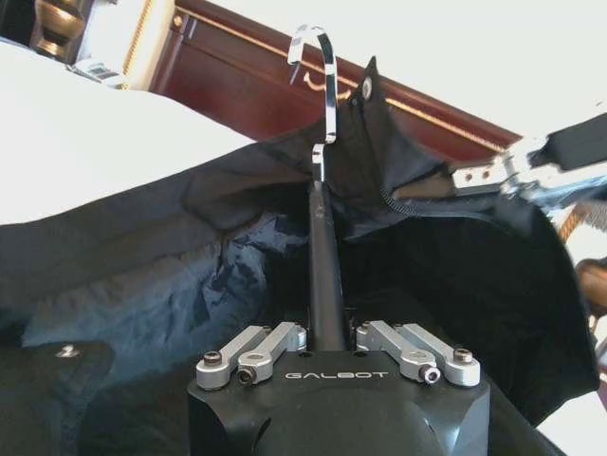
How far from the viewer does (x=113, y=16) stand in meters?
2.103

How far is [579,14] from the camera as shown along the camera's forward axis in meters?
1.501

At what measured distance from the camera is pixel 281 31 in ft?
6.035

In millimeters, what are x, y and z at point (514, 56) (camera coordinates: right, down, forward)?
(893, -748, 1580)

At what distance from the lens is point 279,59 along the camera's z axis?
1.809 m

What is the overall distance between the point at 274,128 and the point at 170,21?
853mm

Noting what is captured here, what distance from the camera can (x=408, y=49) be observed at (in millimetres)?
1692

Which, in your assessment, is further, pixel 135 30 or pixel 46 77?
pixel 135 30

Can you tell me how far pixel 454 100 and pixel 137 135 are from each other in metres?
1.365

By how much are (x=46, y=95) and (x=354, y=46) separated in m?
1.308

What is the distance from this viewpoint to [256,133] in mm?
1885

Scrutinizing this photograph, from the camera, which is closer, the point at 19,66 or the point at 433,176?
the point at 433,176

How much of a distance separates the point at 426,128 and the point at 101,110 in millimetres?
1283

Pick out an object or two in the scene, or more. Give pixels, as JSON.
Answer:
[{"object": "hanger", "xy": [331, 106]}]

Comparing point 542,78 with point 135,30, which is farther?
point 135,30

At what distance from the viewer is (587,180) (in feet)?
0.647

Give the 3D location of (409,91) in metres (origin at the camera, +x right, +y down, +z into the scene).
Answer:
(0.462, -0.622, 1.649)

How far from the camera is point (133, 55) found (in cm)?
208.7
